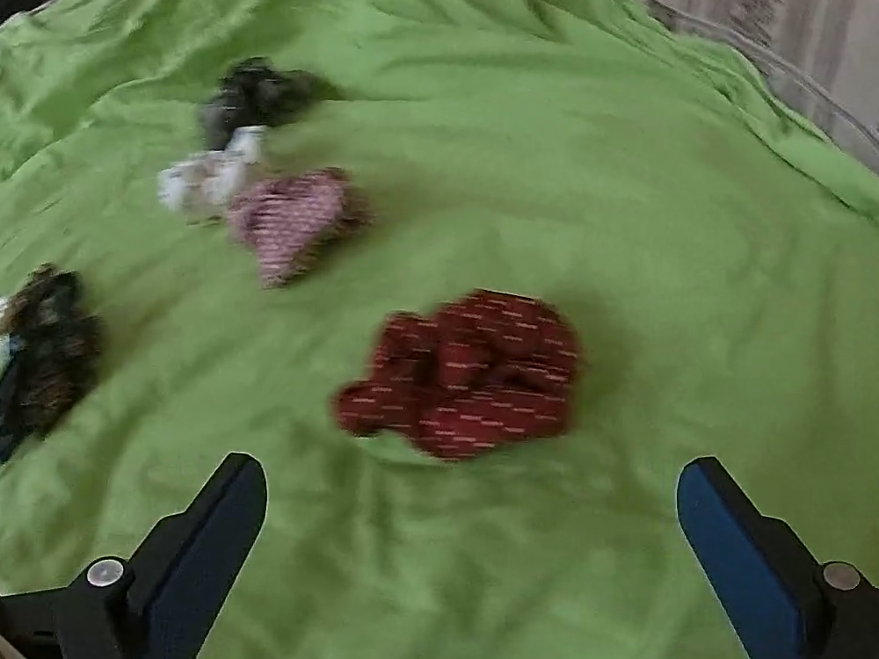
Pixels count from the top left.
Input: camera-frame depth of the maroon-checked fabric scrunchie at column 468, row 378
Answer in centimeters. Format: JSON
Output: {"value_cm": 19.9}
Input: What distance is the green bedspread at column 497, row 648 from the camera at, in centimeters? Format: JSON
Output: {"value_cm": 14.5}
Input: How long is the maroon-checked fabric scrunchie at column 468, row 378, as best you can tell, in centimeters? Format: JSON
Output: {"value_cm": 9.8}
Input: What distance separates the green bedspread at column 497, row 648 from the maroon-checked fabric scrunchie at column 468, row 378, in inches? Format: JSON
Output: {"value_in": 3.8}
